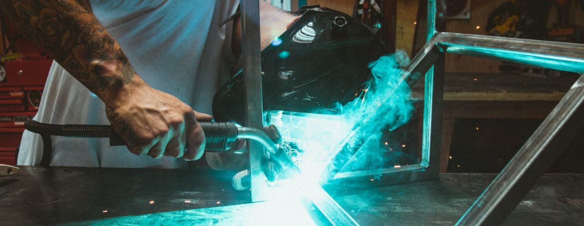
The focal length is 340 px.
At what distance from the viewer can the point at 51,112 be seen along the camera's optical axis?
3.44ft

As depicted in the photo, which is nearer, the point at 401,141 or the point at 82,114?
the point at 82,114

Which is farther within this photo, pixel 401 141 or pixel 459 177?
pixel 401 141

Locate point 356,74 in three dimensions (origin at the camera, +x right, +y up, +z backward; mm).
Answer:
(164, 98, -858)

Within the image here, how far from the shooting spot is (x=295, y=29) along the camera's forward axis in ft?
2.72

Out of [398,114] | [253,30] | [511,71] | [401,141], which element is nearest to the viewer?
[253,30]

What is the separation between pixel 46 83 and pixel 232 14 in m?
0.62

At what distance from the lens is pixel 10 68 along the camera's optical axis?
220cm

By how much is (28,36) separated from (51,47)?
0.06 meters

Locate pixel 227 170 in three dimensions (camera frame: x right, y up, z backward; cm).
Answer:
(-19, -17, -100)

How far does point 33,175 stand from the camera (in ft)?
3.00

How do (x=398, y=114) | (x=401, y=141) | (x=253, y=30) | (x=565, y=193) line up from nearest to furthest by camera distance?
(x=253, y=30) → (x=565, y=193) → (x=398, y=114) → (x=401, y=141)

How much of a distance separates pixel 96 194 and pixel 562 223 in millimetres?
971

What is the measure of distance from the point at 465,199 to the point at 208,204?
560 mm

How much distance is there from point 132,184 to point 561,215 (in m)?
0.94

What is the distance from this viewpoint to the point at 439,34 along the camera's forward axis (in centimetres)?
79

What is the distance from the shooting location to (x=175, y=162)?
3.69 feet

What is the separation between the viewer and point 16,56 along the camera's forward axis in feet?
7.70

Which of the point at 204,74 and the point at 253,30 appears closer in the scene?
the point at 253,30

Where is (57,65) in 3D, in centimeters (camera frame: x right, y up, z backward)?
(-71, 14, -104)

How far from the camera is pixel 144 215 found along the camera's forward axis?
682 mm

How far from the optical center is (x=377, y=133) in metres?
0.87

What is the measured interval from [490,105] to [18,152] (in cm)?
215
